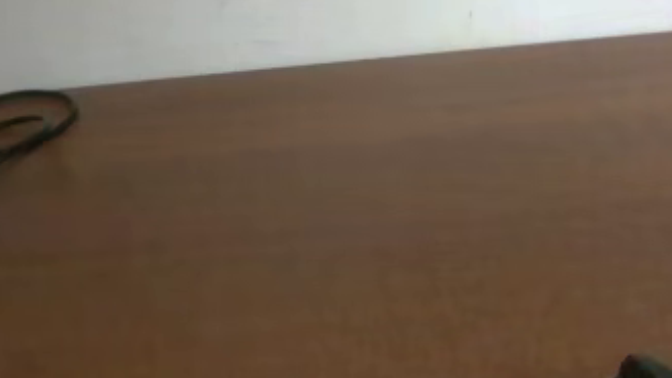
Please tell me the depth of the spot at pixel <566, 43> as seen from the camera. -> ~0.620 m
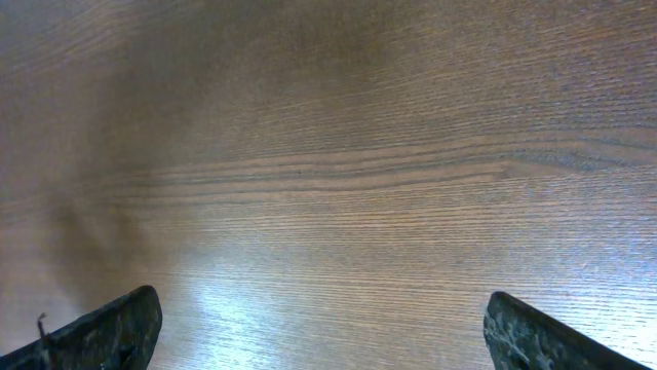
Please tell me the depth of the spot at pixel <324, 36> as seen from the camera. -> ~0.243 m
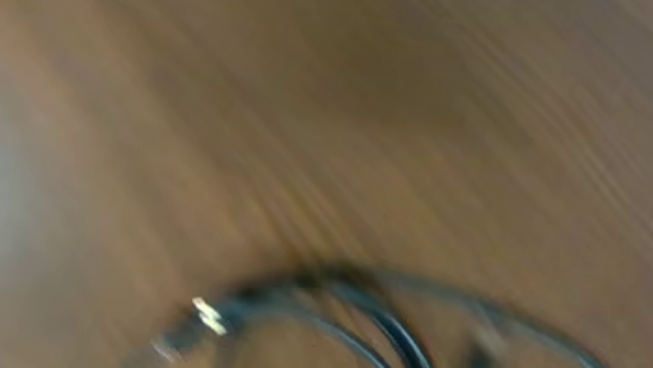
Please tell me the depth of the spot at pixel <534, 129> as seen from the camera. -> ~0.393 m
